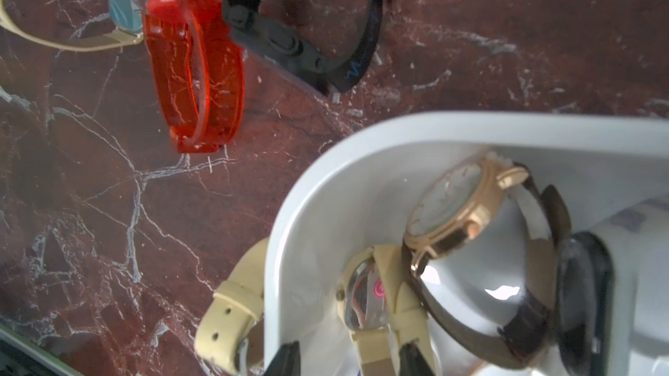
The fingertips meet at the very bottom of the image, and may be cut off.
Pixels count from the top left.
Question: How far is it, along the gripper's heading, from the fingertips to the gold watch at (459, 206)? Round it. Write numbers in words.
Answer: two centimetres

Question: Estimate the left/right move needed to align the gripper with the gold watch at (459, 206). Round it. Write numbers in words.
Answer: right by four centimetres

